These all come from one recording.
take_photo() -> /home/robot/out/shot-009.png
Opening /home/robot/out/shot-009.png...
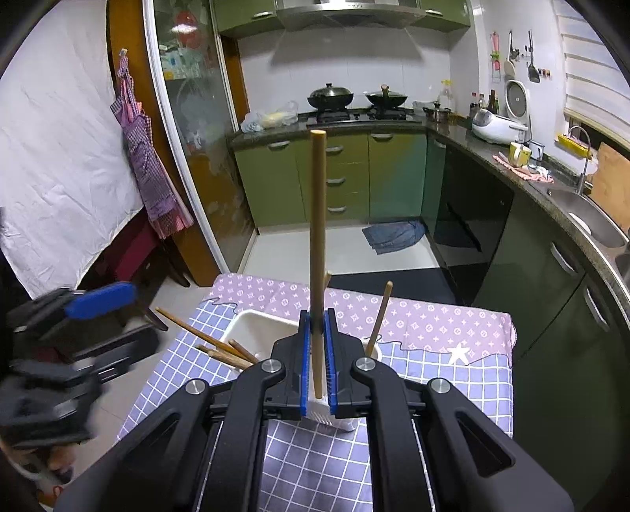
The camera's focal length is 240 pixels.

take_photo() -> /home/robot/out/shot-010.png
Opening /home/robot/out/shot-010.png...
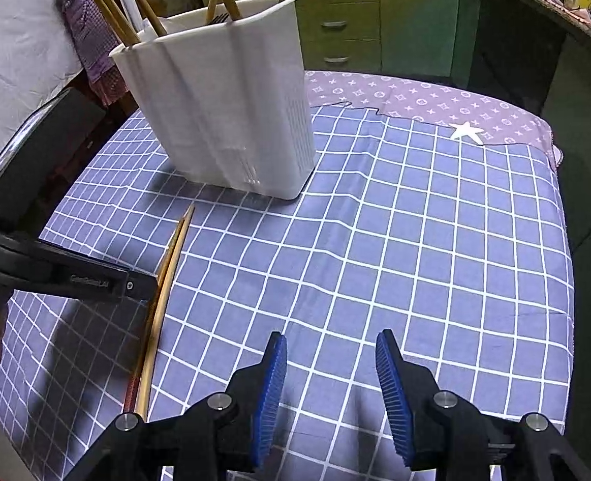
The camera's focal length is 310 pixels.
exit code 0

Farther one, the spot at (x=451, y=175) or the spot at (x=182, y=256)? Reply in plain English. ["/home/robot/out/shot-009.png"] I think the spot at (x=182, y=256).
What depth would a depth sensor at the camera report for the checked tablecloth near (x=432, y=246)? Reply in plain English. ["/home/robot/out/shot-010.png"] 217 millimeters or so.
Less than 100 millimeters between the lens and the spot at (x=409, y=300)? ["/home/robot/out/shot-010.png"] no
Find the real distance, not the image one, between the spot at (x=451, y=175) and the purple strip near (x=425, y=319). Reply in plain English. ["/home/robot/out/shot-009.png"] My estimate is 1048 millimeters.
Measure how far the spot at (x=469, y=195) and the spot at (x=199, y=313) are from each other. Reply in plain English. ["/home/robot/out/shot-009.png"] My estimate is 1153 millimeters.
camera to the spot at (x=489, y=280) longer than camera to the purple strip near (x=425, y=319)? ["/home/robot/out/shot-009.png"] yes
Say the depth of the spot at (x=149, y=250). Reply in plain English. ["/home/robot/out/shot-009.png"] About 1202 millimeters from the camera.
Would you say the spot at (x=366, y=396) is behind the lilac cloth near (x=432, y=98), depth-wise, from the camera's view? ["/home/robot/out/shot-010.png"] no
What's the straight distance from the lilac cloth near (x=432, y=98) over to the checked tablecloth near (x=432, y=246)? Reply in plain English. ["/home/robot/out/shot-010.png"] I get 214 millimeters.
